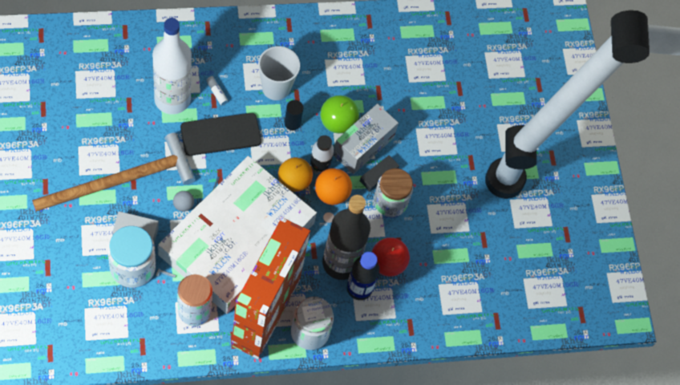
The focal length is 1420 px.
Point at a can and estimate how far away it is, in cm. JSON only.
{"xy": [194, 300], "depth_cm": 269.0}
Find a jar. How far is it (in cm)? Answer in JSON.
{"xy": [393, 192], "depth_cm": 285.2}
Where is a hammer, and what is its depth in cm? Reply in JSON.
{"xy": [124, 176], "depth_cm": 288.6}
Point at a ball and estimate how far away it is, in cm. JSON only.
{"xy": [183, 200], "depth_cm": 285.9}
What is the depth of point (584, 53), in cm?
314.6
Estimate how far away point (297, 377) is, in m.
3.602
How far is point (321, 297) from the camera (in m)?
2.848
